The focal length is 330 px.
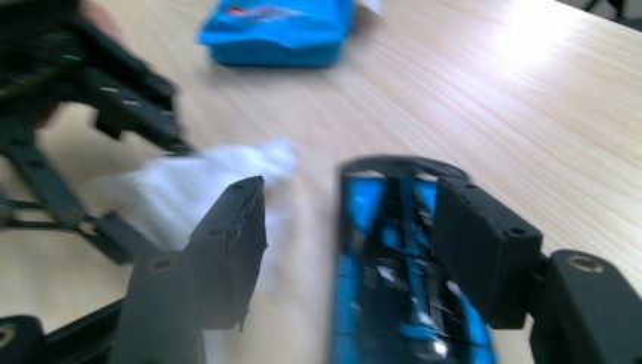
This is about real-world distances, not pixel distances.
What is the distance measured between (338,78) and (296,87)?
0.123ft

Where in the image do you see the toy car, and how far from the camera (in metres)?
[402, 302], 0.130 metres

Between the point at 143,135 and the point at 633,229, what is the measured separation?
0.28m

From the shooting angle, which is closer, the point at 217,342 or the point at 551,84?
the point at 217,342

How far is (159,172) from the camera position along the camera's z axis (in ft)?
0.51

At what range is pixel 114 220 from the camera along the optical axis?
13.9cm

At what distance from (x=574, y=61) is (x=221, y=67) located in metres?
0.32

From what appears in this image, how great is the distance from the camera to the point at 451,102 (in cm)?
25.7

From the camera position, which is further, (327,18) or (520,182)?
(327,18)

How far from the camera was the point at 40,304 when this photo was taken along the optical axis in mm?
159

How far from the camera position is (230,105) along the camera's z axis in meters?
0.26

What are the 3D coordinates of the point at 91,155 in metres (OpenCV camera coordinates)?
(-0.156, -0.018, 0.222)

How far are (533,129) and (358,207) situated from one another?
16.4 centimetres

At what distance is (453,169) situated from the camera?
6.68 inches

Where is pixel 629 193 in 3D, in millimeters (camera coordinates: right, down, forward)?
(190, 7, 201)

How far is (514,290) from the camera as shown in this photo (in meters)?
0.07

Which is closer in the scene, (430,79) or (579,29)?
(430,79)

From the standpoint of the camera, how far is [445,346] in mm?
120
